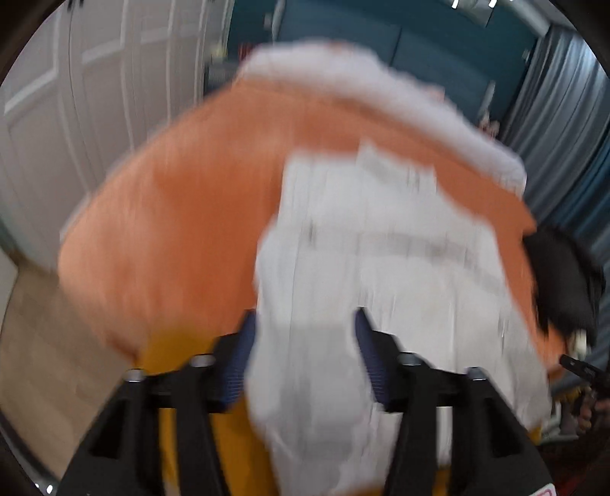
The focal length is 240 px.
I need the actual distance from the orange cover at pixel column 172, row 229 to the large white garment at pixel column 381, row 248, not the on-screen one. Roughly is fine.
34 cm
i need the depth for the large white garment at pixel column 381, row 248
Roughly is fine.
37 cm
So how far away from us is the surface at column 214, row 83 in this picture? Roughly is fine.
142 cm
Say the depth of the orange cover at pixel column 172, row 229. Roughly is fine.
34 cm
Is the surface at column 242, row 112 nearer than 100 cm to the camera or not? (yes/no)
Yes
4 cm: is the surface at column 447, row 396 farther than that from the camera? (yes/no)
Yes
